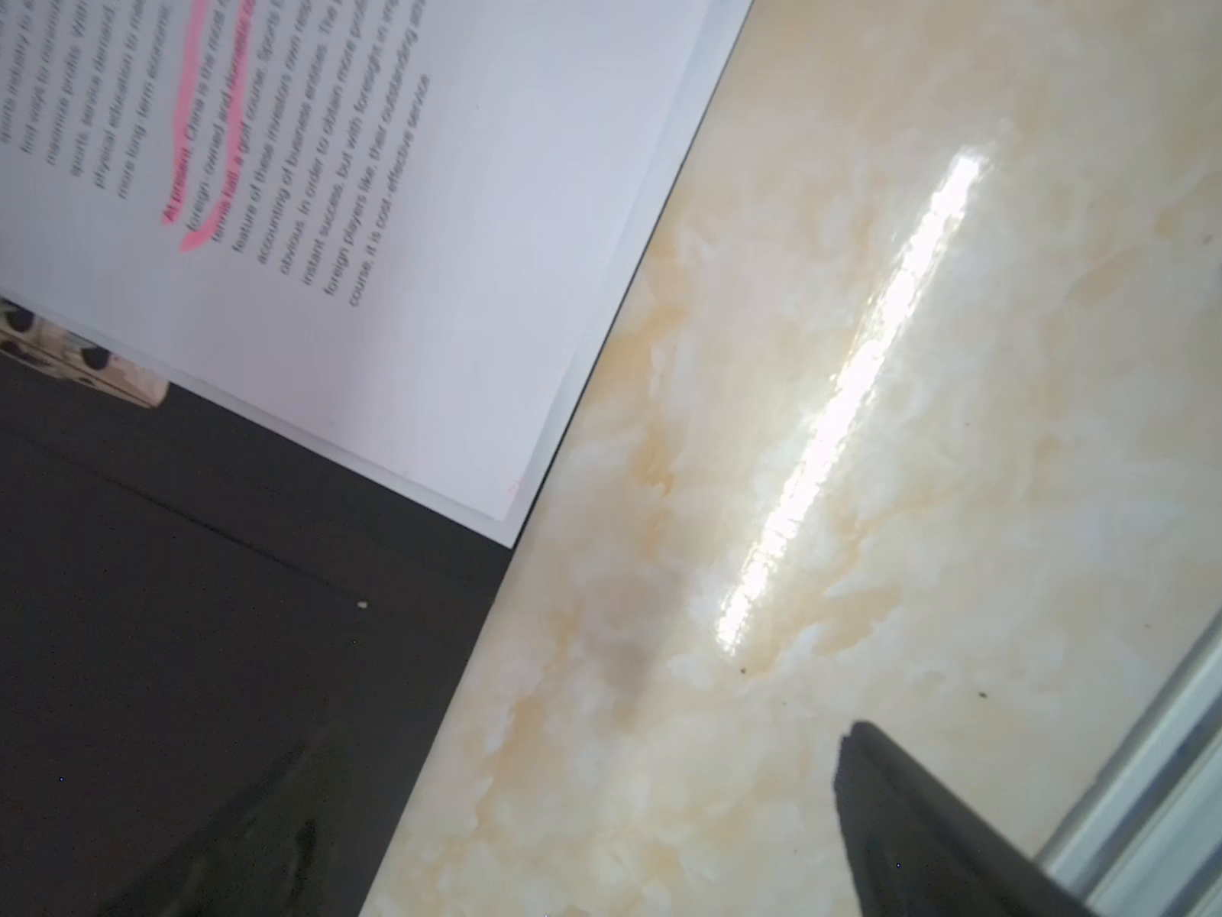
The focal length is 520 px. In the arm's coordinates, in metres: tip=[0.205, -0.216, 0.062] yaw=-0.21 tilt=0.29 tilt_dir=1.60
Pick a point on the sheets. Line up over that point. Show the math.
Sheets: pixel (392, 238)
Where the gripper would land: (601, 607)
Error right in the image ≈ -0.052 m
Error up in the image ≈ 0.095 m
Image right, in the arm's axes = (cos(yaw), sin(yaw)) = (cos(-0.21), sin(-0.21)) = (0.978, -0.208)
Image up, in the arm's axes = (-sin(yaw), cos(yaw)) = (0.208, 0.978)
Move = error right × image right + error up × image up = -0.052 × (0.978, -0.208) + 0.095 × (0.208, 0.978) = (-0.031, 0.104) m
Target = tip + move = (0.205, -0.216) + (-0.031, 0.104) = (0.174, -0.112) m
Length of the move = √((-0.031)² + 0.104²) = 0.109 m
Lined up before the move (within 0.02 m)? 0.109 ≥ 0.02, so no
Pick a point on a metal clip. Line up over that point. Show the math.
Metal clip: pixel (36, 349)
Where the gripper would land: (601, 607)
Error right in the image ≈ -0.154 m
Error up in the image ≈ 0.069 m
Image right, in the arm's axes = (cos(yaw), sin(yaw)) = (cos(-0.21), sin(-0.21)) = (0.978, -0.208)
Image up, in the arm's axes = (-sin(yaw), cos(yaw)) = (0.208, 0.978)
Move = error right × image right + error up × image up = -0.154 × (0.978, -0.208) + 0.069 × (0.208, 0.978) = (-0.136, 0.100) m
Target = tip + move = (0.205, -0.216) + (-0.136, 0.100) = (0.069, -0.116) m
Length of the move = √((-0.136)² + 0.100²) = 0.169 m
Lined up before the move (within 0.02 m)? 0.169 ≥ 0.02, so no
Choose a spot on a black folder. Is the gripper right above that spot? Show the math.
Black folder: pixel (114, 595)
Where the gripper would land: (601, 607)
Error right in the image ≈ -0.147 m
Error up in the image ≈ 0.001 m
Image right, in the arm's axes = (cos(yaw), sin(yaw)) = (cos(-0.21), sin(-0.21)) = (0.978, -0.208)
Image up, in the arm's axes = (-sin(yaw), cos(yaw)) = (0.208, 0.978)
Move = error right × image right + error up × image up = -0.147 × (0.978, -0.208) + 0.001 × (0.208, 0.978) = (-0.144, 0.032) m
Target = tip + move = (0.205, -0.216) + (-0.144, 0.032) = (0.061, -0.184) m
Length of the move = √((-0.144)² + 0.032²) = 0.148 m
Lined up (within 0.02 m)? 0.148 ≥ 0.02, so no
